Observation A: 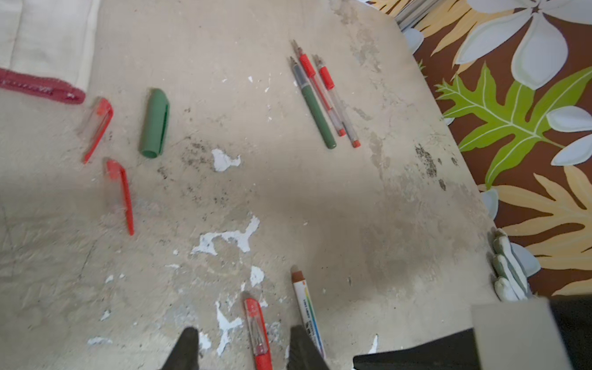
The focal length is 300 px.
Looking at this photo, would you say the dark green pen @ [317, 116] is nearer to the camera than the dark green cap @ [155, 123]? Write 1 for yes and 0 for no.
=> 0
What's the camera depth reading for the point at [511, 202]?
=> About 66.5 cm
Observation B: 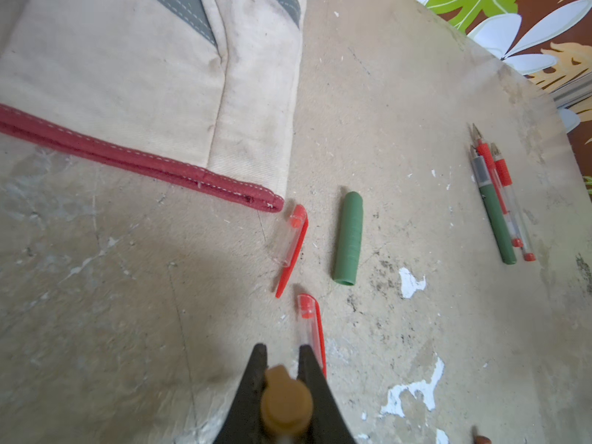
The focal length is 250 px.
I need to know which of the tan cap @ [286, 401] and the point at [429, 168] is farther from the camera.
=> The point at [429, 168]
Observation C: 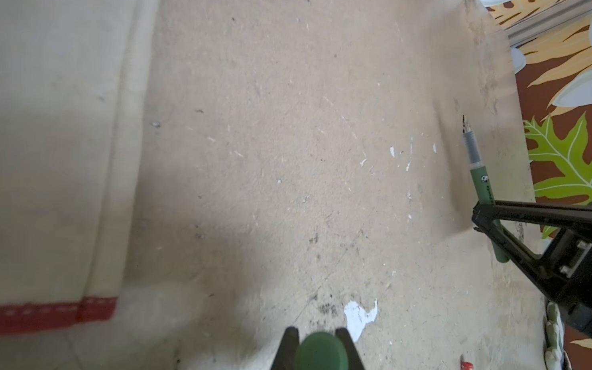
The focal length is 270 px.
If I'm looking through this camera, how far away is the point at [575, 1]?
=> About 46.7 cm
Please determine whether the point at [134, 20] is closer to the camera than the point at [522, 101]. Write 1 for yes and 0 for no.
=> 1
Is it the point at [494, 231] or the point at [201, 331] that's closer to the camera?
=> The point at [201, 331]
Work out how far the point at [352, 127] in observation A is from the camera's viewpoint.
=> About 42.7 cm
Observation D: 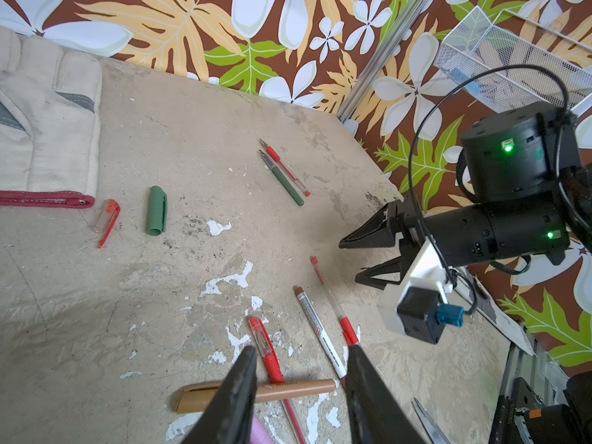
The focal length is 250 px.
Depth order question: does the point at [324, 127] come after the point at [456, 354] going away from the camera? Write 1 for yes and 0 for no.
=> 1
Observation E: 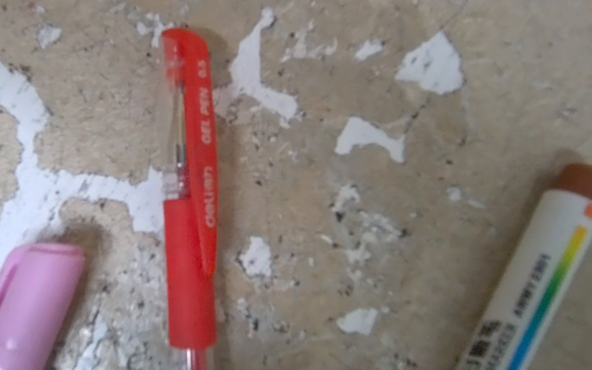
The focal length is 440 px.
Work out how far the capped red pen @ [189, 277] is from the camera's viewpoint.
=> About 8.9 cm
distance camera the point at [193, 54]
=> About 9.5 cm
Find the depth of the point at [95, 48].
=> About 9.6 cm
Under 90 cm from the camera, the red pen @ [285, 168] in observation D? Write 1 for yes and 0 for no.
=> 1
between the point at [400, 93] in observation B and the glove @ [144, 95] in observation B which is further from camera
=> The point at [400, 93] in observation B
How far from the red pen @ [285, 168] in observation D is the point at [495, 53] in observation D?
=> About 55.1 cm
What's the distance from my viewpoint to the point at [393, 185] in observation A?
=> About 43.7 cm
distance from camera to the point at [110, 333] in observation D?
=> About 19.6 cm
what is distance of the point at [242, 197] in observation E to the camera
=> About 10.2 cm
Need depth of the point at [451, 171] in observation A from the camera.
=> About 58.3 cm
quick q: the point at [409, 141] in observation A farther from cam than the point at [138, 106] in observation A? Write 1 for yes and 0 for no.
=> 1
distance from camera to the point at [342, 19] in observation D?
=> About 59.3 cm
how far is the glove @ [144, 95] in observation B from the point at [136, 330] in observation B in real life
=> About 10.1 cm
